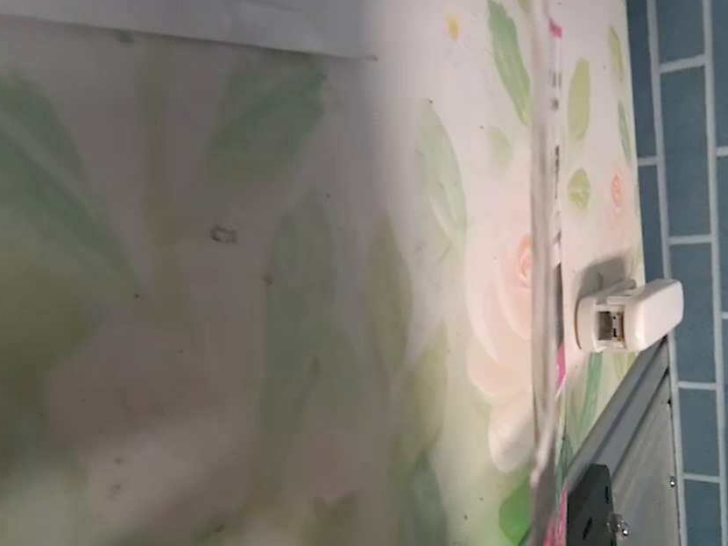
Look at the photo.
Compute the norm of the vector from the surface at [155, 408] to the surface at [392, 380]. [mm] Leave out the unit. 71
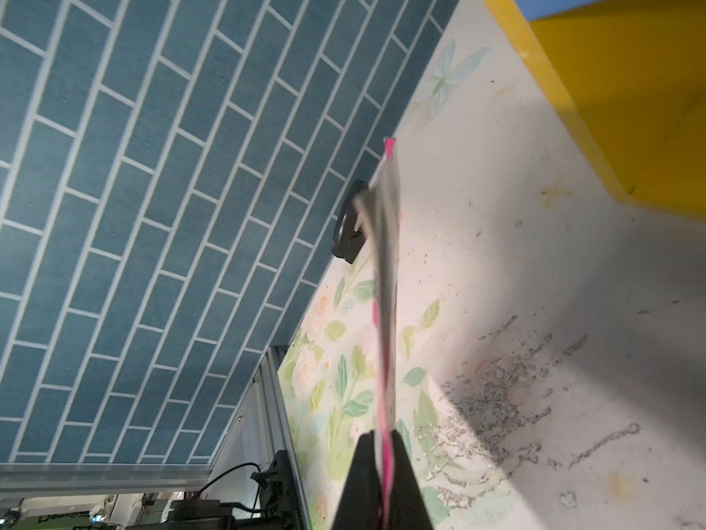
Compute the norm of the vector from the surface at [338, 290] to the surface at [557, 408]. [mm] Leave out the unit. 305
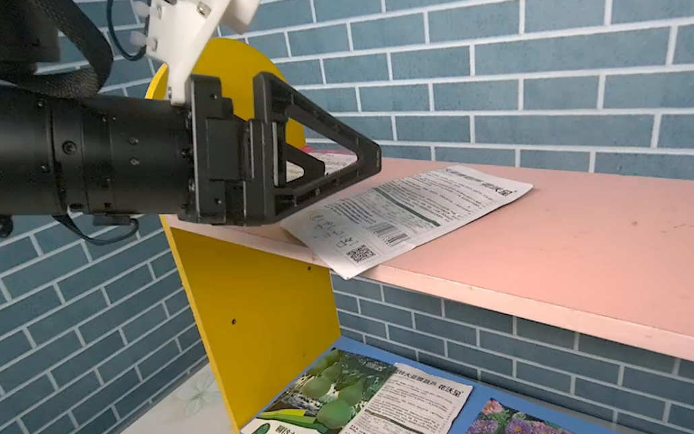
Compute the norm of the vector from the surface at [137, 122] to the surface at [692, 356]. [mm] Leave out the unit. 281
